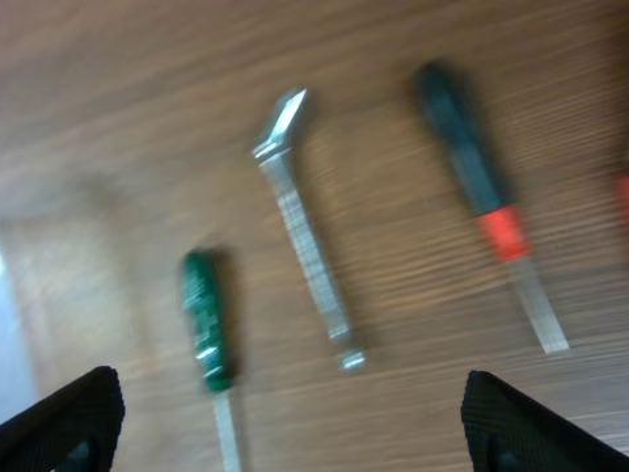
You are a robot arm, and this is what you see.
Input: How far does pixel (471, 146) lie from the point of view of this shot? Measure in meters.
Output: 0.196 meters.
Input: How far does pixel (615, 135) lie from the point of view of this shot? Measure in meters.
Output: 0.204 meters.
Input: How far does pixel (371, 350) lie from the point of view of this shot? Measure in meters.
Output: 0.215 meters.
Input: How far does pixel (351, 188) lie from the point of view of this shot? Measure in meters.
Output: 0.220 meters.
Input: How far does pixel (469, 216) lie from the point of view of this shot? Measure in meters.
Output: 0.211 meters.
Input: How far does pixel (33, 441) lie from the point of view of this shot? Measure in meters.
Output: 0.062 meters.
